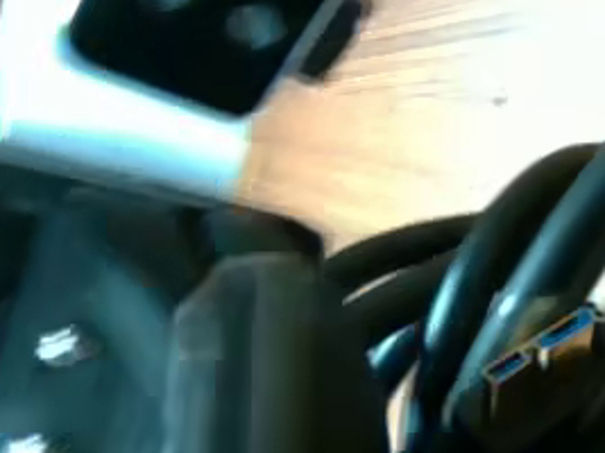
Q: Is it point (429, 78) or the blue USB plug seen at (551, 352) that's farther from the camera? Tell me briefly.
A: Point (429, 78) is deeper.
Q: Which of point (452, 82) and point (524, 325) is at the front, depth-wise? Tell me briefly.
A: Point (524, 325), I think.
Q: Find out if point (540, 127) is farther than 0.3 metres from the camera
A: Yes
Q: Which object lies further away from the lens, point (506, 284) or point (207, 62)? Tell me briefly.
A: Point (207, 62).
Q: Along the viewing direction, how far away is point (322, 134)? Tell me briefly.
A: It's about 0.631 metres away.
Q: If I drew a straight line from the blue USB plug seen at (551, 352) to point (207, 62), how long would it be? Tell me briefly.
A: Close to 0.106 metres.
